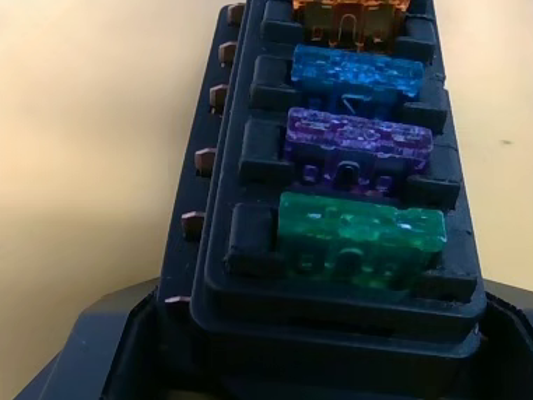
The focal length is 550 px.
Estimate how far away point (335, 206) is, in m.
0.07
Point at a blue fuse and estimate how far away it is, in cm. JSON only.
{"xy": [343, 83], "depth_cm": 9.8}
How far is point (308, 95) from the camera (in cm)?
10.0
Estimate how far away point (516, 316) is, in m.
0.08
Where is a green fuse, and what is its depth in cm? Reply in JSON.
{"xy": [330, 238], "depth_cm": 7.1}
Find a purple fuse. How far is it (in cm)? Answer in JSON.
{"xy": [358, 154], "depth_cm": 8.4}
